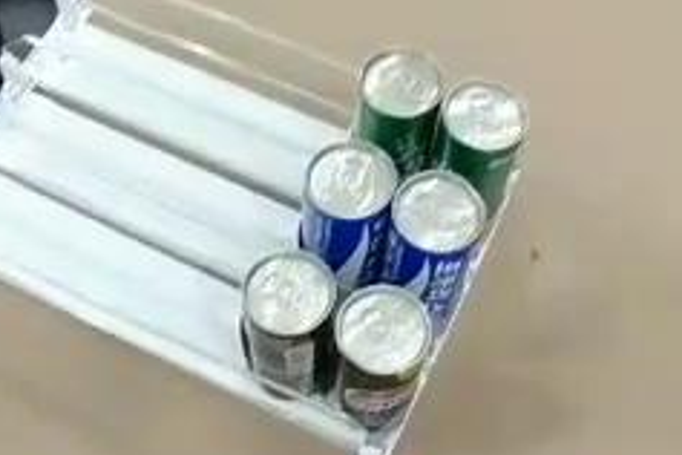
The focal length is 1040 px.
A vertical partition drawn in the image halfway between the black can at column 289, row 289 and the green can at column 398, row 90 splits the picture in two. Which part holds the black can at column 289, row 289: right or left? left
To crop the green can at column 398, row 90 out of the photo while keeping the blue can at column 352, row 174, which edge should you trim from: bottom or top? top
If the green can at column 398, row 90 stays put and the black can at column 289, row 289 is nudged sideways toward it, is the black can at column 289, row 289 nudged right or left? right
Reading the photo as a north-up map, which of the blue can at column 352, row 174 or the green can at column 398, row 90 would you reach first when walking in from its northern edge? the green can
